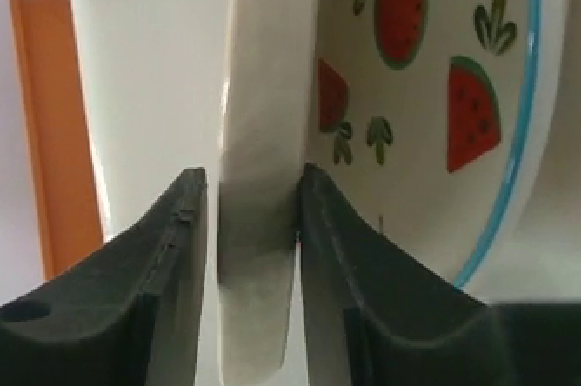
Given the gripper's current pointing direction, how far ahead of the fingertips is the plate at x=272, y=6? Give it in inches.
About 0.6 inches
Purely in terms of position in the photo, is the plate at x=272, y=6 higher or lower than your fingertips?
Higher
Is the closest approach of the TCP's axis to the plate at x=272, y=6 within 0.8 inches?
No
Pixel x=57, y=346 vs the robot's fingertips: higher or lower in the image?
Lower
